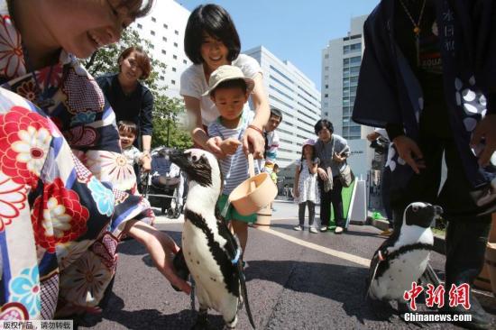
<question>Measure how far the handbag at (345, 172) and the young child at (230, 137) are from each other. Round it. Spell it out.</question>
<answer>ten feet</answer>
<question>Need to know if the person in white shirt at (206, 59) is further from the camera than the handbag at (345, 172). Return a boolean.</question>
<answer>false</answer>
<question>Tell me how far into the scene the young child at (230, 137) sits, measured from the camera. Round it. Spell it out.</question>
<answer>six feet</answer>
